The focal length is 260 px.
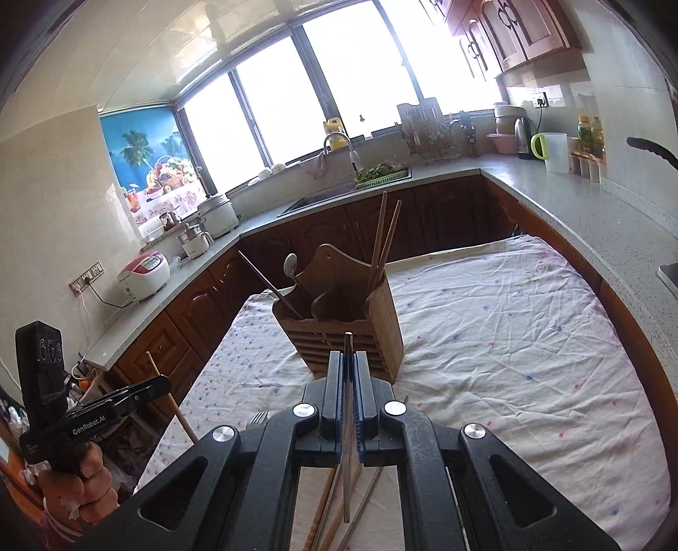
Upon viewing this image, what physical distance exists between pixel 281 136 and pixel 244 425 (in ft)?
7.010

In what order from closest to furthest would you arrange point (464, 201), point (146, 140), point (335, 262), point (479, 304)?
point (335, 262)
point (479, 304)
point (464, 201)
point (146, 140)

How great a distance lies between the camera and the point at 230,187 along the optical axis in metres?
2.167

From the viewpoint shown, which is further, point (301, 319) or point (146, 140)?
point (146, 140)

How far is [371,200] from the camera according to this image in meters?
1.258

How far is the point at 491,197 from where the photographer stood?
0.981 meters

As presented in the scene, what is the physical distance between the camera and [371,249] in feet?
4.651

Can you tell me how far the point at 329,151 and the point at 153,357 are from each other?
5.365 feet

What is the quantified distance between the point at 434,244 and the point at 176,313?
134.6cm

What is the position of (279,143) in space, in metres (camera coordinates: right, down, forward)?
(-0.543, -1.232, 1.881)

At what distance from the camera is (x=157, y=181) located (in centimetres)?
158.3

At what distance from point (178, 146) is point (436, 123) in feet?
7.144

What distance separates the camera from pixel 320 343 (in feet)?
1.148

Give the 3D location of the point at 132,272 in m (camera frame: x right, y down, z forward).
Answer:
(-1.096, -0.096, 1.021)

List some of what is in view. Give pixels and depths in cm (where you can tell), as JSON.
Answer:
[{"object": "thin metal chopstick", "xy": [348, 424]}, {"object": "metal spoon", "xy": [289, 264], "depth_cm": 39.4}]

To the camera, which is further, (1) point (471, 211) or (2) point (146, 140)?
(2) point (146, 140)

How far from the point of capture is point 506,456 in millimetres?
49

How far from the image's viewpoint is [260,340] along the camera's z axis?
21.33 inches
